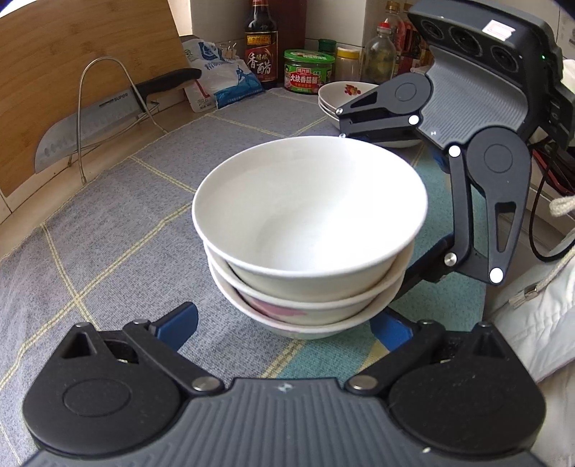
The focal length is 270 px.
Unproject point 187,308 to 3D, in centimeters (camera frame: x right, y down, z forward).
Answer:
(-4.7, 3.3, 12.2)

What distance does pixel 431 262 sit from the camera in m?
0.130

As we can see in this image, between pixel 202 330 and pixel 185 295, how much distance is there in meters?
0.032

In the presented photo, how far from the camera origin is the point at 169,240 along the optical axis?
0.710ft

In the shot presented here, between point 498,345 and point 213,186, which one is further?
point 213,186

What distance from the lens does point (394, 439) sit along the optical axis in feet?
0.126

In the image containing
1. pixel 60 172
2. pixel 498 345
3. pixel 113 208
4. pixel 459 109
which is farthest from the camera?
pixel 60 172

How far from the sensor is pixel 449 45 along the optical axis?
107mm

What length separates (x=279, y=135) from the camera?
0.345 m

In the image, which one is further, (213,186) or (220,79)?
(220,79)

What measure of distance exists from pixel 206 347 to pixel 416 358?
13.0 cm

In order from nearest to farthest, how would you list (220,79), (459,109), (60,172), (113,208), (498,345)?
(498,345) → (459,109) → (113,208) → (60,172) → (220,79)

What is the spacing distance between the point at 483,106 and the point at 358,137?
0.100m

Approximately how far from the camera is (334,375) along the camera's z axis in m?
0.149

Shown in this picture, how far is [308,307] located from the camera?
0.098 m

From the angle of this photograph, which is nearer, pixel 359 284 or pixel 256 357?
pixel 359 284

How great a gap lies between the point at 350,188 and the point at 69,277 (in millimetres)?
246

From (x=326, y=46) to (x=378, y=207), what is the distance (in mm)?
527

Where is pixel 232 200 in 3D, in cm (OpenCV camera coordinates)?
(-3.0, -2.3, 15.0)

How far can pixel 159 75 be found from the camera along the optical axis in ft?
1.048

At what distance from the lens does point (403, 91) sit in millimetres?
160

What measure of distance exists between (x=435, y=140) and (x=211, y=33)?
20.86 inches

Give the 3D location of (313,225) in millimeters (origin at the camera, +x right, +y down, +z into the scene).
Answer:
(18, -10, 162)
